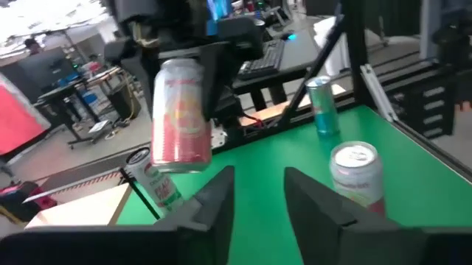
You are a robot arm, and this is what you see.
### From the wrist camera's view, on which side of the gripper, left or right, could another object sit while sharing the silver-topped can at pixel (356, 166)'s side?
Right

### If the red can at pixel (181, 142) stays put and the silver-topped can at pixel (356, 166) is nudged so they separate, which way is the silver-topped can at pixel (356, 166) nudged, left or right, as the camera sees it?
Right

